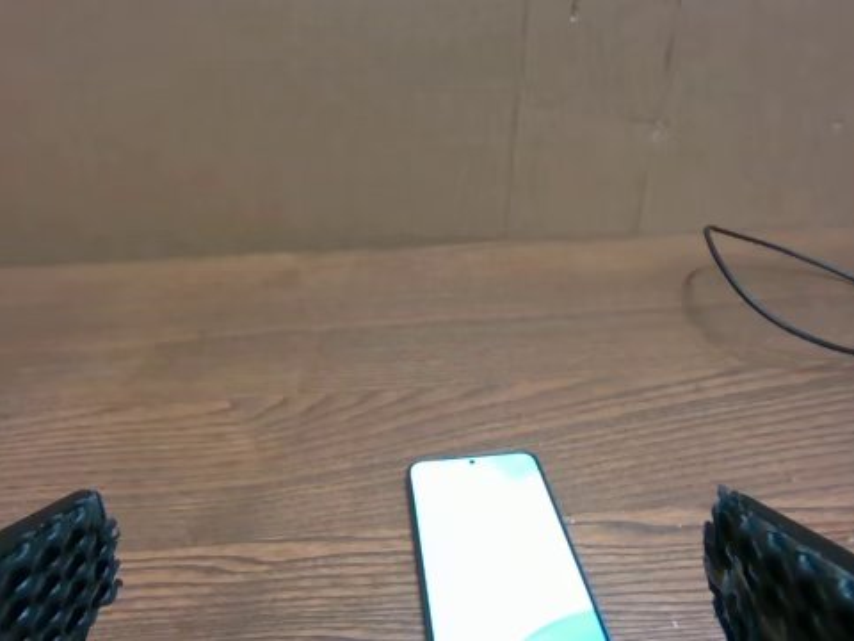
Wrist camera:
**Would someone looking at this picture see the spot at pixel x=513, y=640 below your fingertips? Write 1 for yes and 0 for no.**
1.

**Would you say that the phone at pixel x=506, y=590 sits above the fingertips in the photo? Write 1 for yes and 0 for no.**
0.

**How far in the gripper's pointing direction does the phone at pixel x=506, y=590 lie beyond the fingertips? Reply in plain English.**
Along where the gripper points, the separation between its tips and the phone at pixel x=506, y=590 is 4.4 in.

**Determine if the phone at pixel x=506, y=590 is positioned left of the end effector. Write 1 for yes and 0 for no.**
0

